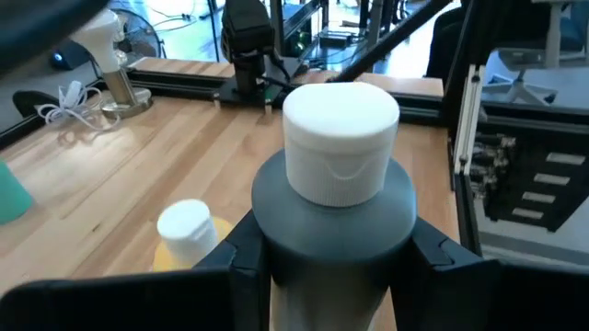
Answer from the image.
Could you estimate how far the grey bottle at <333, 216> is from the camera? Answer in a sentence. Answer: Seen from the camera, the grey bottle at <333, 216> lies at a depth of 7.5 centimeters.
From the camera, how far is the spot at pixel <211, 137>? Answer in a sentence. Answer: The spot at pixel <211, 137> has a depth from the camera of 51.3 centimeters.
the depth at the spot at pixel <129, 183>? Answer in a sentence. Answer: Looking through the camera, the spot at pixel <129, 183> is about 43.3 centimeters away.
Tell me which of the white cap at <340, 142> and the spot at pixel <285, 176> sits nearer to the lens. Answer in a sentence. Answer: In this photo, of the white cap at <340, 142> and the spot at pixel <285, 176>, the one closer to the camera is the white cap at <340, 142>.
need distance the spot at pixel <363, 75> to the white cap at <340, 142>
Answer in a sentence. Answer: The white cap at <340, 142> lies at a distance from the spot at pixel <363, 75> of about 64.8 centimeters.
